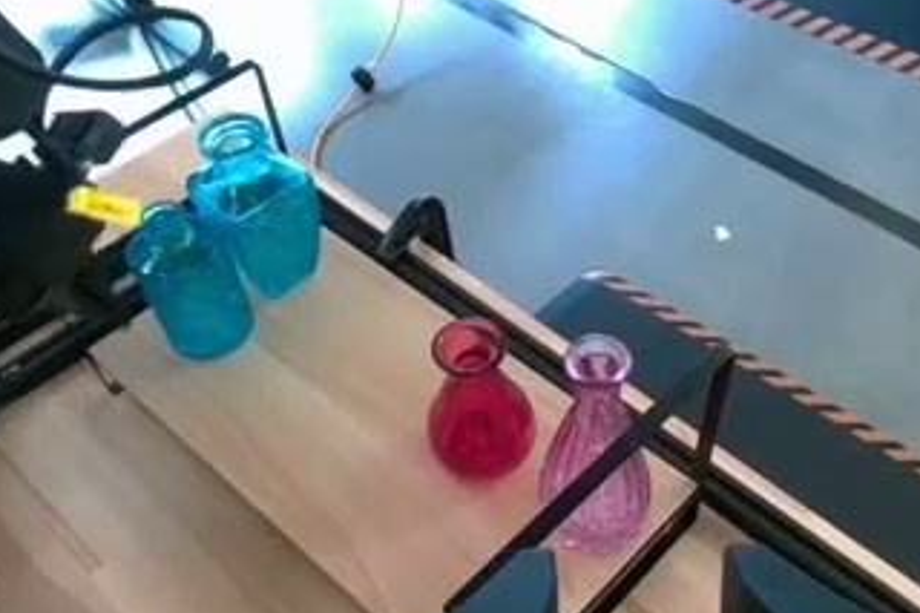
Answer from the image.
Looking at this image, is the red vase @ (481, 415) too wide for a gripper whose fingers open to 31 millimetres?
1: No
2: Yes
2: Yes
If the robot picked up the red vase @ (481, 415), which way would it have to carry it in the image to reach the ribbed pink vase @ (602, 528), down or up?
1: down
2: up
1: down
